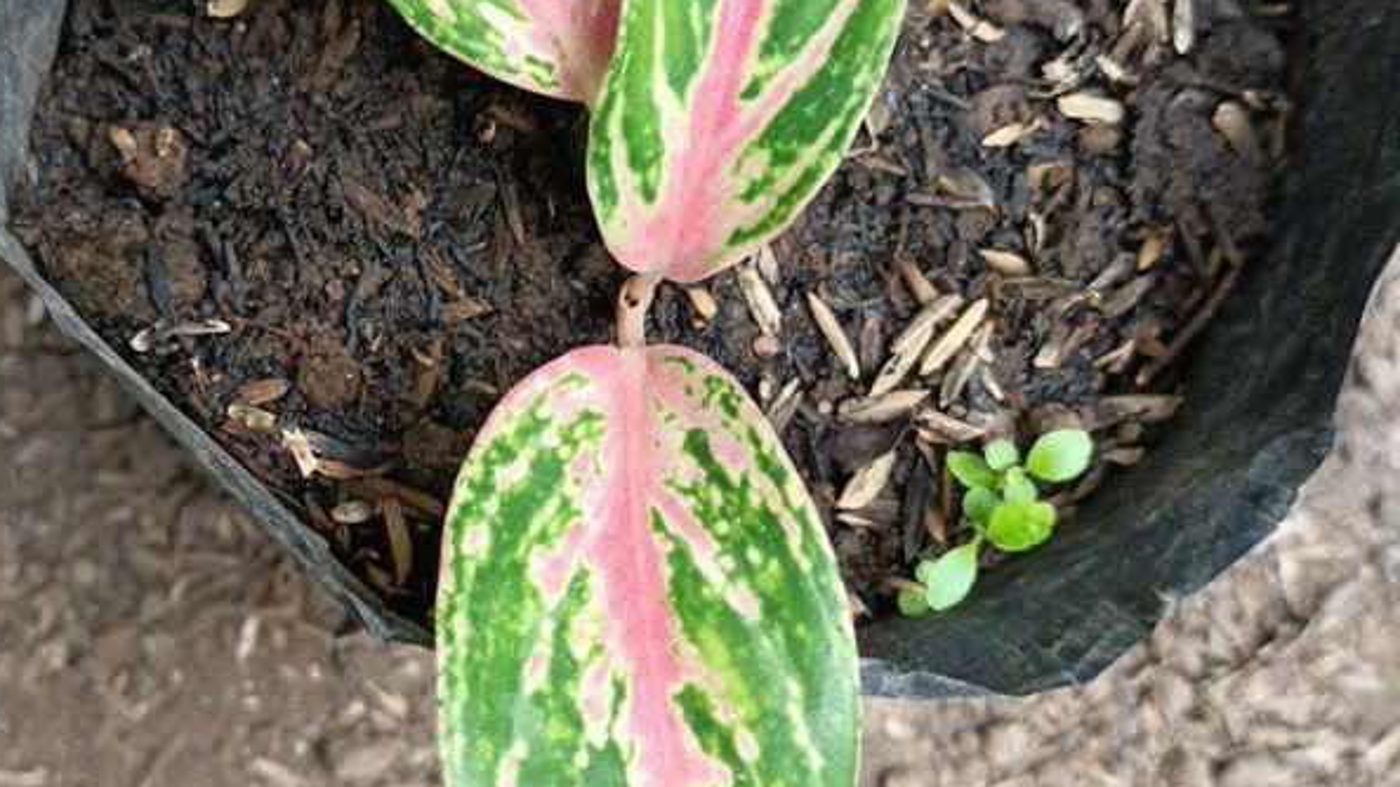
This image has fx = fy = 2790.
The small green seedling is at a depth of 38 centimeters.
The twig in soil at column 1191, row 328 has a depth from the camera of 39 centimeters.
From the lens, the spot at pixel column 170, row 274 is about 38 centimeters away.
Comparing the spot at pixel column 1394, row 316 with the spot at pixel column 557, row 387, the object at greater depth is the spot at pixel column 1394, row 316.
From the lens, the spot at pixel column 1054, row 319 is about 39 centimeters away.
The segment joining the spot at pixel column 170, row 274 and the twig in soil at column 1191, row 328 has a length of 14 centimeters.
